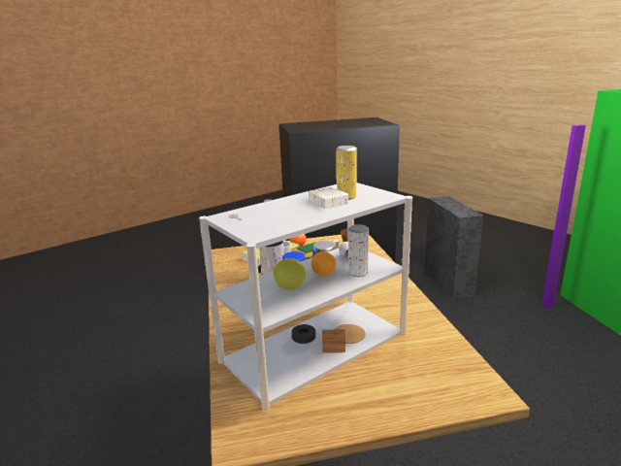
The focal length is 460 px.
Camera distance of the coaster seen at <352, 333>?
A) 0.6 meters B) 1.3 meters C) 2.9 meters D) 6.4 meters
B
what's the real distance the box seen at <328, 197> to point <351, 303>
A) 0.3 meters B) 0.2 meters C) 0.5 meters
C
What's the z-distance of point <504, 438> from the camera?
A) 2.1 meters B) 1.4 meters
A
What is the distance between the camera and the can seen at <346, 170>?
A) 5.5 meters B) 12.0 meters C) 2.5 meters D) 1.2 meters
D
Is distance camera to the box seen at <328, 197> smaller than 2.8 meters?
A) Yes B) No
A
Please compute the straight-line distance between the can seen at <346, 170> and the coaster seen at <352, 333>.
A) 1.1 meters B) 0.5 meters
B
